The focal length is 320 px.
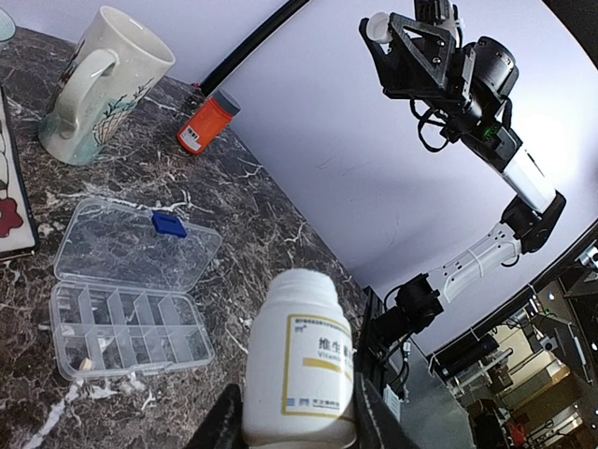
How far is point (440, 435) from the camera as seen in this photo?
0.518 meters

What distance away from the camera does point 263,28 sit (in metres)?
0.783

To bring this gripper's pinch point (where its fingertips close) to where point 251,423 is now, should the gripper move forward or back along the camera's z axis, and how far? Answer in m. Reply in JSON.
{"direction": "back", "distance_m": 0.021}

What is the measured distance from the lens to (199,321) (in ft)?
0.856

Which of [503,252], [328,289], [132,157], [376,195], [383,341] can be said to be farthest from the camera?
[376,195]

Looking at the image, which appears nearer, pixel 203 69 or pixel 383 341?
pixel 383 341

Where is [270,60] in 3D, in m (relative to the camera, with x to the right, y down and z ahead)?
(-0.058, -0.466, 0.822)

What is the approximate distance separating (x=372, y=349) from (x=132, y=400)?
0.450 meters

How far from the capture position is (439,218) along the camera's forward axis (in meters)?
0.749

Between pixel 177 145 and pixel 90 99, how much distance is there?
0.868 ft

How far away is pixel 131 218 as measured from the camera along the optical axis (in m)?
0.187

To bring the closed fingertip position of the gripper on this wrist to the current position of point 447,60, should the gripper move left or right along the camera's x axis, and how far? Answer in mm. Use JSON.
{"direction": "right", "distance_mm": 146}

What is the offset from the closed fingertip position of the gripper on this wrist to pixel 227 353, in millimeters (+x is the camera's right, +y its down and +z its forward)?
(-62, 65, 190)

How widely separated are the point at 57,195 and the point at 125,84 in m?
0.113

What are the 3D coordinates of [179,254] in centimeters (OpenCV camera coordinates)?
(-8.3, 2.1, 22.9)

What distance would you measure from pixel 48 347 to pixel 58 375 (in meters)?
0.019

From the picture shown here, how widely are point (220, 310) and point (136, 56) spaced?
0.251 metres

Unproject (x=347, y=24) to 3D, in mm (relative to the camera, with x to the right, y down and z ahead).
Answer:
(152, -547, 747)

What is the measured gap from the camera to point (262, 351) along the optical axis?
3.38 inches

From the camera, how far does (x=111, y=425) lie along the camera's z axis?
151mm

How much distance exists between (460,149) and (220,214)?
0.606m

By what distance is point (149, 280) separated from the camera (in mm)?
232

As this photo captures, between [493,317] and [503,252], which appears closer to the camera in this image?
[503,252]

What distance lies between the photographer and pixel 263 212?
590 mm

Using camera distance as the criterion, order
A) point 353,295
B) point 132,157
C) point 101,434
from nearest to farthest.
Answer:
point 101,434
point 132,157
point 353,295

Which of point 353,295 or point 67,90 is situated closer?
point 67,90

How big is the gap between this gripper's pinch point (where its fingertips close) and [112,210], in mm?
151
